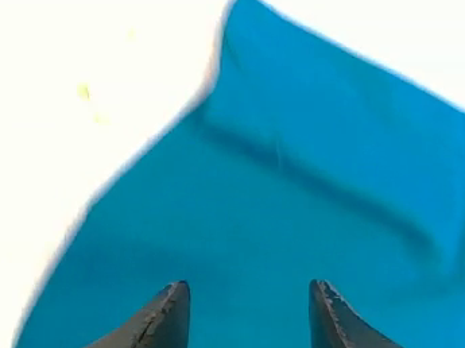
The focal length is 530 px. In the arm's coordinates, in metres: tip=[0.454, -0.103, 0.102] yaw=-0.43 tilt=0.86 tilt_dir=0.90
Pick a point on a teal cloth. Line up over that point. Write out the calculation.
Teal cloth: at (317, 167)
Where the gripper would land: (207, 256)
Gap right in the picture ~ 0.051 m
Gap up in the picture ~ 0.039 m
Picture right, in the arm's axes = (cos(yaw), sin(yaw)) = (cos(-0.43), sin(-0.43)) = (0.909, -0.417)
Picture up, in the arm's axes = (-sin(yaw), cos(yaw)) = (0.417, 0.909)
Move = gap right * picture right + gap up * picture up = 0.051 * (0.909, -0.417) + 0.039 * (0.417, 0.909) = (0.063, 0.014) m
Goal = tip + move = (0.454, -0.103) + (0.063, 0.014) = (0.517, -0.089) m
Length of the move = sqrt(0.063**2 + 0.014**2) = 0.065 m
Lined up before moving (within 0.02 m)? 0.065 >= 0.02, so no
